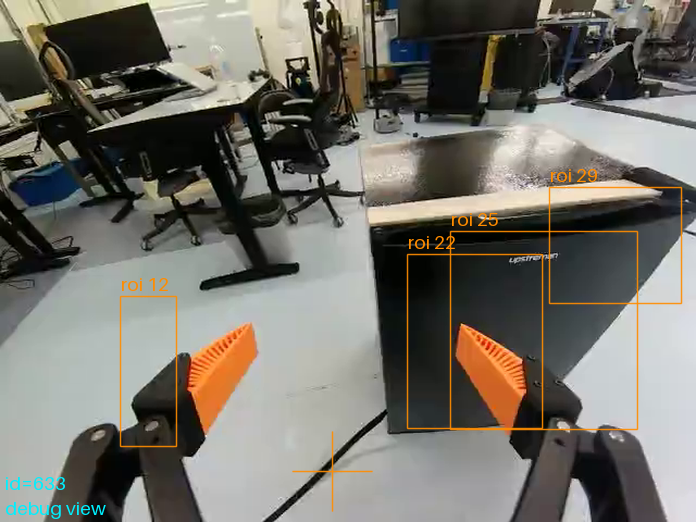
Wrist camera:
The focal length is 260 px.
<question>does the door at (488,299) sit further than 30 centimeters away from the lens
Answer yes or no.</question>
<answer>yes</answer>
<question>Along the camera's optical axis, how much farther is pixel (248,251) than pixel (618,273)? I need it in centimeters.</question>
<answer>85.1 centimeters</answer>
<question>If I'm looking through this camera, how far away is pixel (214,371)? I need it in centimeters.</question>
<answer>13.1 centimeters</answer>
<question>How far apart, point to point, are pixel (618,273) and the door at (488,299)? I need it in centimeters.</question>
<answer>20.7 centimeters</answer>
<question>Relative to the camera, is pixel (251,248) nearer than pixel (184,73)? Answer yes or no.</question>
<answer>yes</answer>
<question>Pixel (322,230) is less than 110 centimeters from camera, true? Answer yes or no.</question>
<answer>no</answer>
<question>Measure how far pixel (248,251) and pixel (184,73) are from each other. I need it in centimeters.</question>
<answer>112.8 centimeters</answer>
